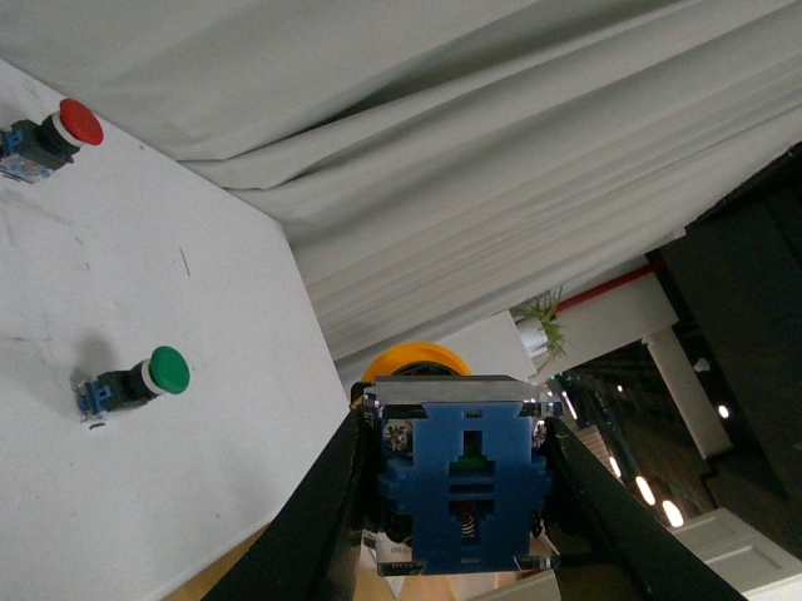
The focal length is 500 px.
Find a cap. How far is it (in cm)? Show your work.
Position in the image: (168, 368)
Opposite edges: (150, 360), (189, 379)
Size in pixels = sqrt((189 - 150)^2 + (379 - 360)^2) = 43 px
True size: about 3.4 cm
Distance from the camera = focal length * true size / size in pixels = 500 * 3.4 / 43 = 39.5 cm
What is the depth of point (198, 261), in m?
0.62
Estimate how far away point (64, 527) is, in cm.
32.0
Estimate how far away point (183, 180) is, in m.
0.67
